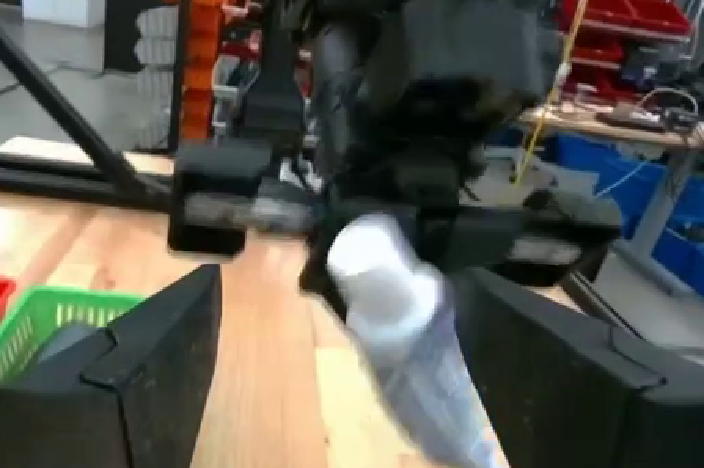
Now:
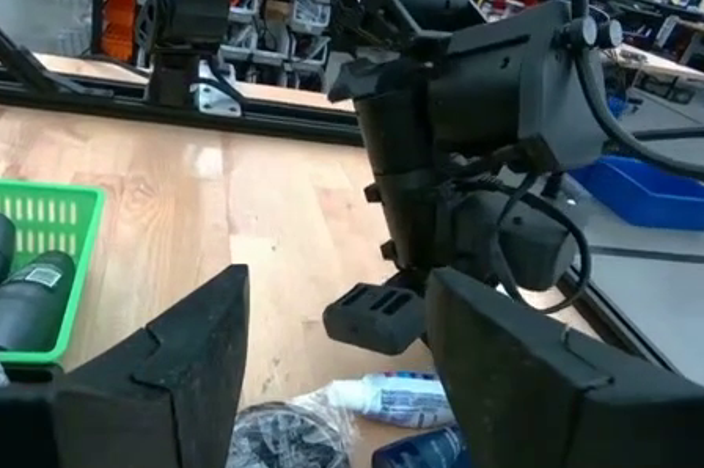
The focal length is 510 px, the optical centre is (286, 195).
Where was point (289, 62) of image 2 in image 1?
hidden
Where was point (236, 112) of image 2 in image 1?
hidden
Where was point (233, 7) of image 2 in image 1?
[304, 98]
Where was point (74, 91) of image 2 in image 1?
[160, 192]
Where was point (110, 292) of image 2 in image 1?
hidden
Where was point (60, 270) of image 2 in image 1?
hidden
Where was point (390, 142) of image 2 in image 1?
moved
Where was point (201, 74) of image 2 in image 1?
[282, 176]
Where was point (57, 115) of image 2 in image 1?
[143, 214]
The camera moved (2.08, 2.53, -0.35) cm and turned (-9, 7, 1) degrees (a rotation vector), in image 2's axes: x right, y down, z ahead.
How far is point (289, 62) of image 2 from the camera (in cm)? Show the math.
Same point in image 1: hidden, so can't triangulate
Depth by eye ≈ 219.5 cm
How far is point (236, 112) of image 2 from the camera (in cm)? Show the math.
Same point in image 1: hidden, so can't triangulate
Depth by eye ≈ 61.8 cm
